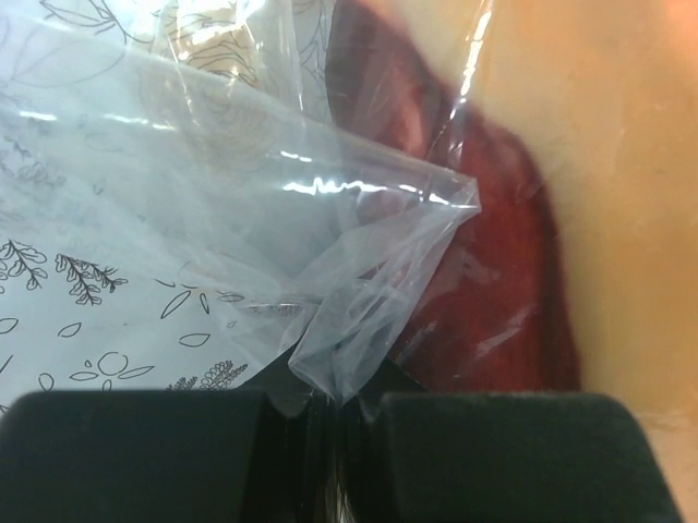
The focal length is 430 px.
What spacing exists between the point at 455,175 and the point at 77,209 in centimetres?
10.5

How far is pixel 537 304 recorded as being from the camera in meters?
0.15

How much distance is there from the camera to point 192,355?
5.31 inches

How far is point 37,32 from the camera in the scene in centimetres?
9.0

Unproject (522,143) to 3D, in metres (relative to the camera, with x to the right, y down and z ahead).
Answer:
(0.057, -0.038, 0.134)

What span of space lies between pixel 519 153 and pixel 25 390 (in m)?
0.16

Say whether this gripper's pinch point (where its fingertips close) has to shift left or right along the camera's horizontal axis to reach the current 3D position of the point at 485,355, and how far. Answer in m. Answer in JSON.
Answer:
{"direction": "right", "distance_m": 0.054}

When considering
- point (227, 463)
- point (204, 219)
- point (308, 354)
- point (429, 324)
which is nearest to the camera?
point (227, 463)

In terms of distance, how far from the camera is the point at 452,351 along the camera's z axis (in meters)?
0.15

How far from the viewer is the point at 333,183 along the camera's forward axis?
0.397 ft

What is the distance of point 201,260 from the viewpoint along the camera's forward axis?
4.88 inches

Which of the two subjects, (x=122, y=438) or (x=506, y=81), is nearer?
(x=122, y=438)

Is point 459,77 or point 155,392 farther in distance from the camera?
point 459,77

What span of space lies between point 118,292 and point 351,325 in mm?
66

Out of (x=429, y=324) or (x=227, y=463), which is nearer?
(x=227, y=463)

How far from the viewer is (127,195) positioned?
109mm

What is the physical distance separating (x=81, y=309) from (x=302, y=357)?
6.6 cm

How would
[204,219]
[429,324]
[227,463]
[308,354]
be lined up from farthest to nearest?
[429,324]
[204,219]
[308,354]
[227,463]

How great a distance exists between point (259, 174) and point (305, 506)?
82 mm

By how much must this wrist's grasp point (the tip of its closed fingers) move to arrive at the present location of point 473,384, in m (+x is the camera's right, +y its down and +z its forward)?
(0.051, 0.026, 0.009)

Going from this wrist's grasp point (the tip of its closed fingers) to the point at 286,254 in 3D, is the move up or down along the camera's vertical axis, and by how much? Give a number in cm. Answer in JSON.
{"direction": "up", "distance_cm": 2.1}

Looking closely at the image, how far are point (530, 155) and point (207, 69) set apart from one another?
3.90 inches

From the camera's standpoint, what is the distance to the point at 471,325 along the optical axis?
151 mm

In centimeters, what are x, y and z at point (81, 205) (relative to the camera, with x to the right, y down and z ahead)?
(-6.5, -1.5, 10.6)

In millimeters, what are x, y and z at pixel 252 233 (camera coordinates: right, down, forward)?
(-26, -9, 124)

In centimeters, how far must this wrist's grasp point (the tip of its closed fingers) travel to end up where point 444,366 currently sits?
4.4

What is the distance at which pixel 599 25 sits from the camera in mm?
123
